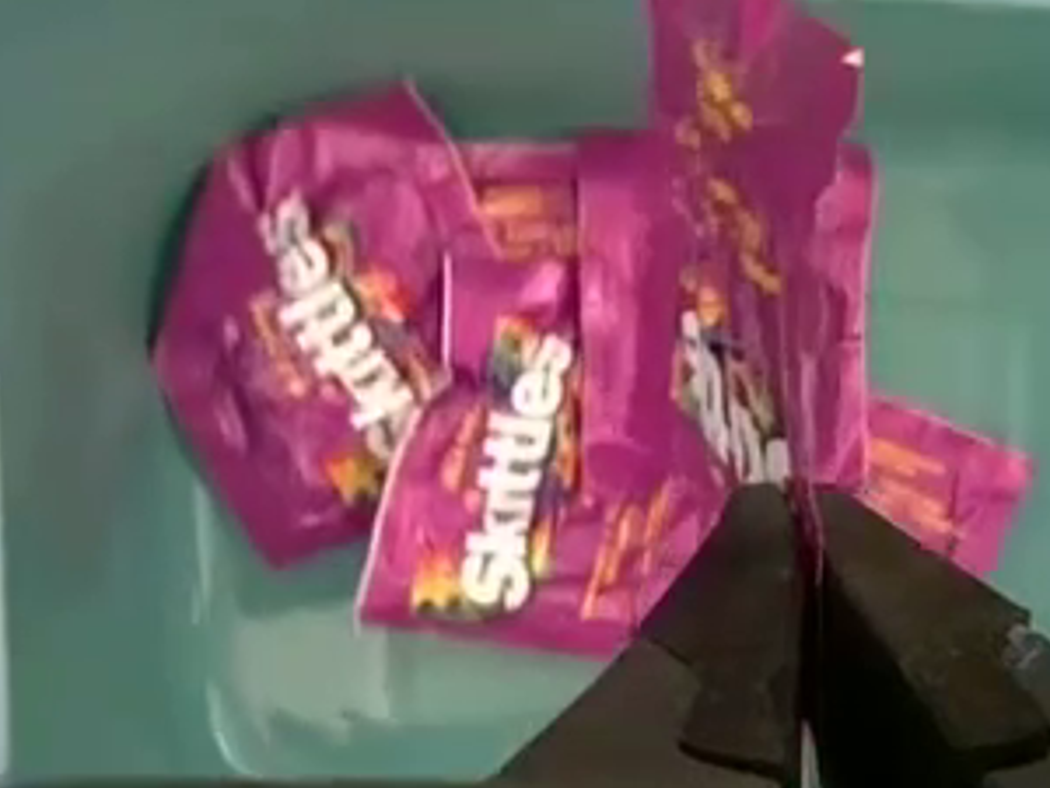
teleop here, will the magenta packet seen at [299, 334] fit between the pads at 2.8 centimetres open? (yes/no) No.
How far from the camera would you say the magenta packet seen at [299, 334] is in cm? 23.5
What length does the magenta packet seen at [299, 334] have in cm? 9.7
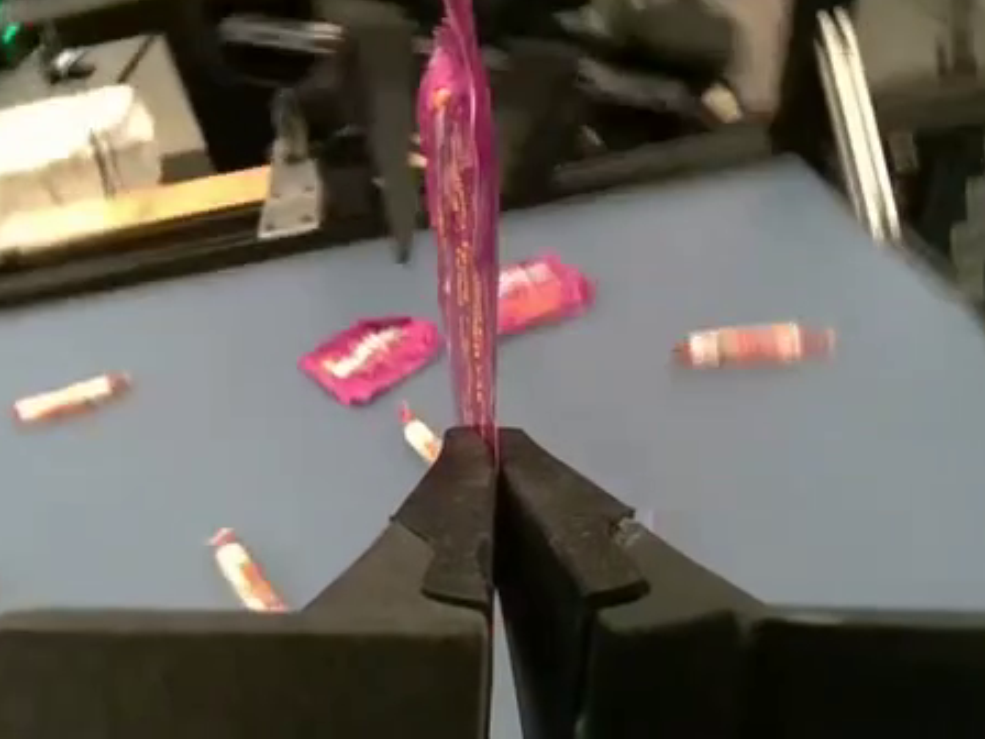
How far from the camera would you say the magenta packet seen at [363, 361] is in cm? 47.3
